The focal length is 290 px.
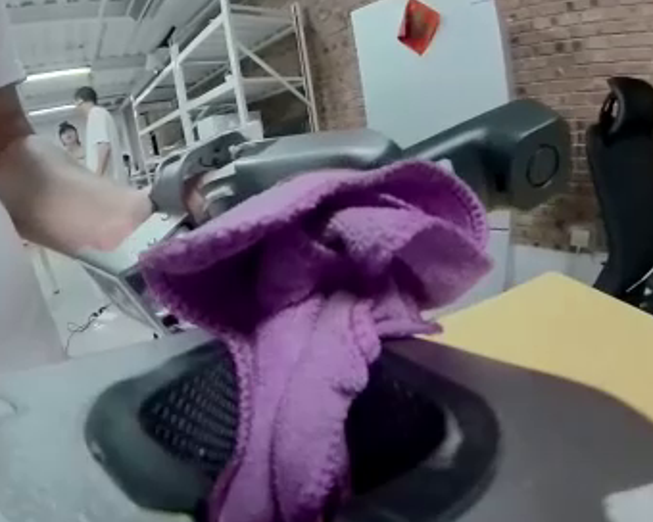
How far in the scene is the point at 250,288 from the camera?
0.298 feet

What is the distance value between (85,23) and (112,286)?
409.7 centimetres

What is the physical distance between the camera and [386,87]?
0.911 meters

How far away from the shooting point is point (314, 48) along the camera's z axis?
1.656 meters

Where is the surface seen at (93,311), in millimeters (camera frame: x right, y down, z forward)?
(-1800, 500, 1923)

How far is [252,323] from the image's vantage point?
0.090 m

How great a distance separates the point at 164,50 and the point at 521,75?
10.150ft

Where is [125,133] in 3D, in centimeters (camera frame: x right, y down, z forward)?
(-363.8, -215.2, 413.3)

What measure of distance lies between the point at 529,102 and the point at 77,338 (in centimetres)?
245.2

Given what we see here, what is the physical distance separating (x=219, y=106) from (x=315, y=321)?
2.679m

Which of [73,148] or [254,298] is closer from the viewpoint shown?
[254,298]

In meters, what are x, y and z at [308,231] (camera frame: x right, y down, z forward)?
(-0.005, -0.009, 0.085)

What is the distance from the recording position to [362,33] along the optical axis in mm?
851

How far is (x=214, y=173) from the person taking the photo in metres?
0.154

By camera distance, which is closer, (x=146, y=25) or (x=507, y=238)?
(x=507, y=238)

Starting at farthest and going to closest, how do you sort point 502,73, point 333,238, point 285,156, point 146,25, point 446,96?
point 146,25 → point 446,96 → point 502,73 → point 285,156 → point 333,238

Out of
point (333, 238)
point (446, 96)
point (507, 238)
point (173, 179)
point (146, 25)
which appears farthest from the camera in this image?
point (146, 25)

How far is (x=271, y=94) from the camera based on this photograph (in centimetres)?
205.6

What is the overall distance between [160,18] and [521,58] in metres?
3.248

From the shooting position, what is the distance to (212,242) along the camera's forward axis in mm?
71

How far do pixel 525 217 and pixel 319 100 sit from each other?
1.504 m

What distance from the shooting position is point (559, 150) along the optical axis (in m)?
0.109

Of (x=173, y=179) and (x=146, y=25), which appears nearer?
(x=173, y=179)
